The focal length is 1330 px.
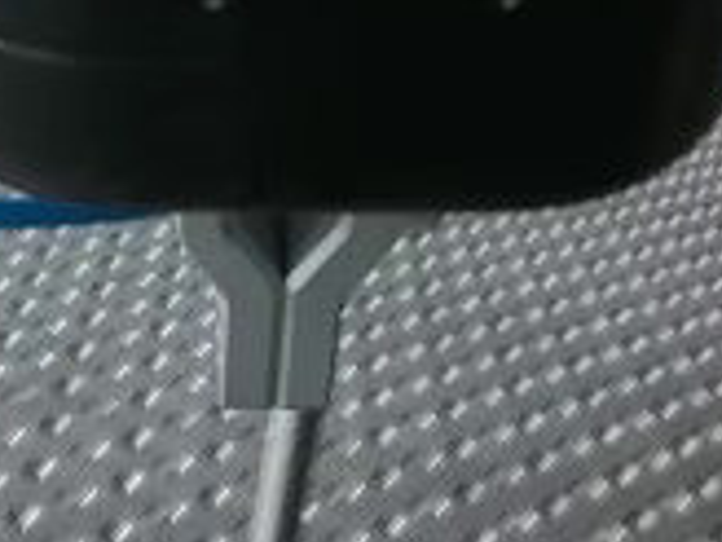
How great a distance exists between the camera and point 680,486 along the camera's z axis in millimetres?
340

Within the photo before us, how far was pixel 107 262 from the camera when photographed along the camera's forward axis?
403 mm

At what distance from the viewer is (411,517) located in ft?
0.996

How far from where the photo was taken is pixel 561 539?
0.307m

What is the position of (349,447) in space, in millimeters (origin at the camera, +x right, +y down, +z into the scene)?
(-3, 43, 329)

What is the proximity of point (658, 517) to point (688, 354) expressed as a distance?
0.101 meters

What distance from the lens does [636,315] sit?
43.6 cm

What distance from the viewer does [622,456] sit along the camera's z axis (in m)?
0.349

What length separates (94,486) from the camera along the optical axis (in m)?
0.290

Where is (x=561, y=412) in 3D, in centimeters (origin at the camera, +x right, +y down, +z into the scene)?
(5.3, 3.8, 36.7)

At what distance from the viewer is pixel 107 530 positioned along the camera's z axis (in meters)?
0.277

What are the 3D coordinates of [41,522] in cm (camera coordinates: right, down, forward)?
(-6.7, 5.3, 27.4)

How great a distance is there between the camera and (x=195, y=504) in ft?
0.957
